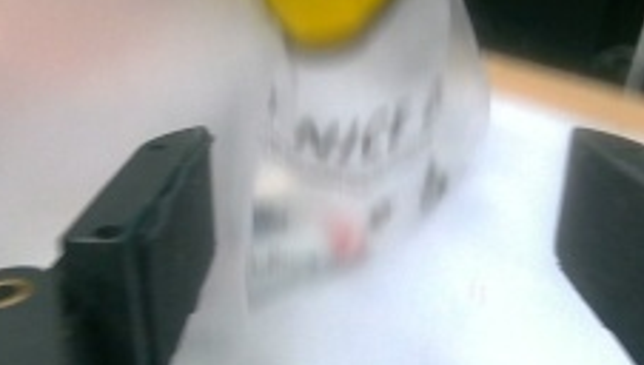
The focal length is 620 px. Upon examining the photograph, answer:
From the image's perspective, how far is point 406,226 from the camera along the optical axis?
0.308 m

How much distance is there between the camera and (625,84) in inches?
65.31

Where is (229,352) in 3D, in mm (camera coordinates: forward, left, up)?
(252, 37, -68)

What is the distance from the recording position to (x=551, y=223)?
30.6 centimetres

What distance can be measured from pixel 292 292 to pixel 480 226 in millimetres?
100

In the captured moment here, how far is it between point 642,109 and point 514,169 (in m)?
0.160

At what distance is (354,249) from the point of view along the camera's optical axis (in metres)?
0.296

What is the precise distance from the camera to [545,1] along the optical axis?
1810mm

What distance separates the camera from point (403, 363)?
0.807 feet

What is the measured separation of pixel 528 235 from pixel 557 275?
2.7 centimetres

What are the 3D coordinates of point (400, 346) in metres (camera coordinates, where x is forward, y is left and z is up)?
(0.252, -0.032, -0.066)

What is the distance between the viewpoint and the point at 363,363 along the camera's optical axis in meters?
0.246

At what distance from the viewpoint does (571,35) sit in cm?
176.3

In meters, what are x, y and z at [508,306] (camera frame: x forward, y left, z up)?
(0.266, -0.080, -0.053)

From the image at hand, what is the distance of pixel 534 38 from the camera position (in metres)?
1.885
